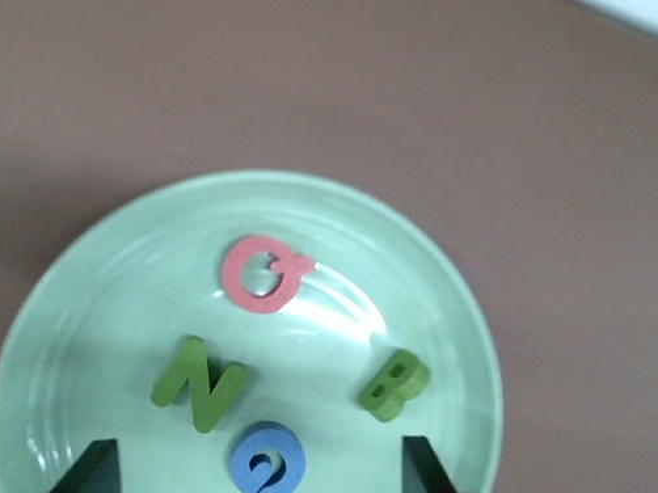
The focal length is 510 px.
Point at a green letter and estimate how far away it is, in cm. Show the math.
Location: (190, 367)
Edges: (169, 366), (231, 404)
Span in the image = sqrt((231 - 169)**2 + (404 - 366)**2) = 73 px
True span ~ 2.8 cm
Distance from the camera = focal length * true span / span in the image = 510 * 2.8 / 73 = 19.6 cm
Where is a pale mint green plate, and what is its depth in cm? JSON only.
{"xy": [109, 315], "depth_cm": 19.5}
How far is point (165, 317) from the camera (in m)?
0.200
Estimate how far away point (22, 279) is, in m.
0.201
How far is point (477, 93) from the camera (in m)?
0.227
